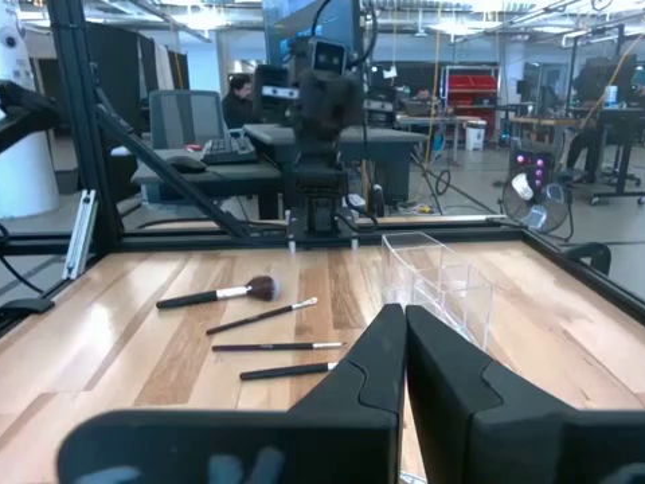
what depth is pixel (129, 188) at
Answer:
around 89.6 centimetres
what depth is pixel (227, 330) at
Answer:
around 49.5 centimetres
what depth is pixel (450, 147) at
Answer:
around 438.4 centimetres
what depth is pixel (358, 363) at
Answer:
around 7.2 centimetres
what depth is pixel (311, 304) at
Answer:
around 55.0 centimetres
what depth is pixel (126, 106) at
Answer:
around 336.8 centimetres
